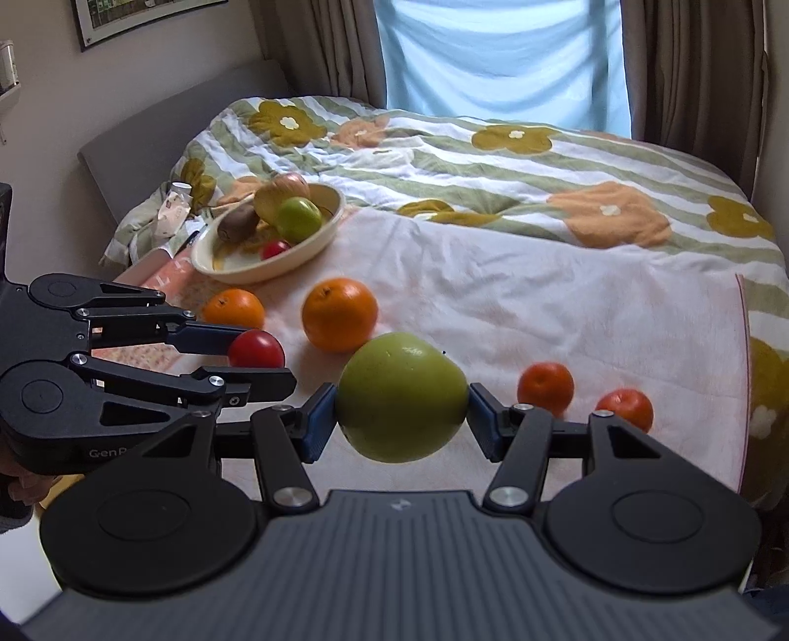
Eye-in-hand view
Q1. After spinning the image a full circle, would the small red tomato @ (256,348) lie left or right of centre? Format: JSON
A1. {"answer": "left"}

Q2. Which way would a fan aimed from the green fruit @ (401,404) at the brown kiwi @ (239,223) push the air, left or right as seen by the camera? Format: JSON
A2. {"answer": "left"}

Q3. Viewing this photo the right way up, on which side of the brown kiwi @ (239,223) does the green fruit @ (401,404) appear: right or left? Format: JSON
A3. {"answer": "right"}

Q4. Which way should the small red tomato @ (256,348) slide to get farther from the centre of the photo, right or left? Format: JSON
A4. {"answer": "left"}

